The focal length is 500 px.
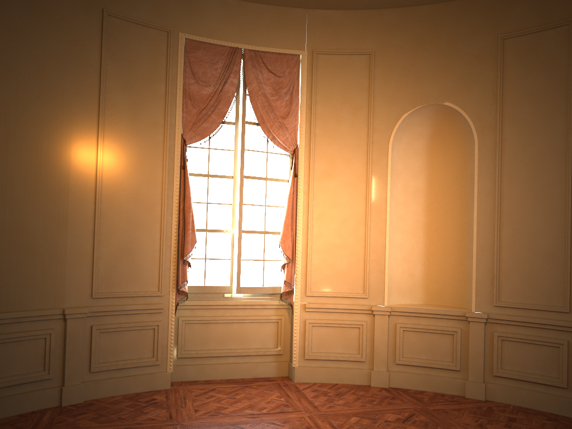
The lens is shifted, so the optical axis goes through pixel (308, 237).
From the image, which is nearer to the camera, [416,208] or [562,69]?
[562,69]

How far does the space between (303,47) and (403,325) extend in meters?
3.34

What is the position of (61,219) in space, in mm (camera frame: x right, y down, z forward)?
(-2280, -167, 4569)

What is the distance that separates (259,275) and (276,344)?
86 cm

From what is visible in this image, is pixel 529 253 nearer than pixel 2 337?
No

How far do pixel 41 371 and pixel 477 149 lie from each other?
15.6ft

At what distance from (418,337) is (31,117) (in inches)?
172

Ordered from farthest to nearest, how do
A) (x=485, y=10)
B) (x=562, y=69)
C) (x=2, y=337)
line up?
(x=485, y=10), (x=562, y=69), (x=2, y=337)

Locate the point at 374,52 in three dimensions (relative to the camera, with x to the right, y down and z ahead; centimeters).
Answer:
(75, -210, 564)

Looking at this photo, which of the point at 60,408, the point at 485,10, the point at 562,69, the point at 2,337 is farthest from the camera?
the point at 485,10

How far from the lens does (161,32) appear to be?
518 centimetres

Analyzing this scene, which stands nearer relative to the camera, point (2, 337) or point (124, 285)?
point (2, 337)

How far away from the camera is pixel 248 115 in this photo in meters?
5.66

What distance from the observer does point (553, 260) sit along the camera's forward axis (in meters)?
4.80

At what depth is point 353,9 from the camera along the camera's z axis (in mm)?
5678

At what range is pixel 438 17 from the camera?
5.47m

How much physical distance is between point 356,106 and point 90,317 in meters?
3.59

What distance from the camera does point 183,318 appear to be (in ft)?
18.0

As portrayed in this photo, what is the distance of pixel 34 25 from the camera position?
438 centimetres

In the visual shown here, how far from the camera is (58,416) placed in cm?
424

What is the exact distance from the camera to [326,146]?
5663 millimetres

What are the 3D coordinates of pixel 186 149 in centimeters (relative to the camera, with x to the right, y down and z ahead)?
(-131, -94, 531)

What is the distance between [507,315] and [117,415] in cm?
381
